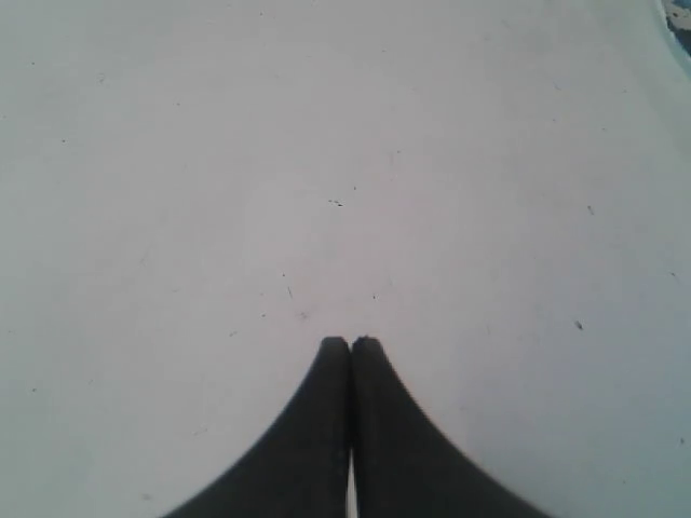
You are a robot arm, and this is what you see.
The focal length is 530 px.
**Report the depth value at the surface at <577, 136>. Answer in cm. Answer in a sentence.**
From the lens, the surface at <577, 136> is about 32.0 centimetres away.

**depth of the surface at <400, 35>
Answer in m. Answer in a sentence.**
The camera sees the surface at <400, 35> at a depth of 0.421 metres.

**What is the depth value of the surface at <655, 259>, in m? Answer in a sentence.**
From where the picture was taken, the surface at <655, 259> is about 0.256 metres away.

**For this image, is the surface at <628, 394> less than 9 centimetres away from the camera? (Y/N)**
N

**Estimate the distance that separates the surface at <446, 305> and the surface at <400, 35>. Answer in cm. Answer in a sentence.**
In the real scene, the surface at <446, 305> and the surface at <400, 35> are separated by 25.8 centimetres, point to point.

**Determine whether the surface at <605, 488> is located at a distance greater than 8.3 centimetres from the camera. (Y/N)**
Y

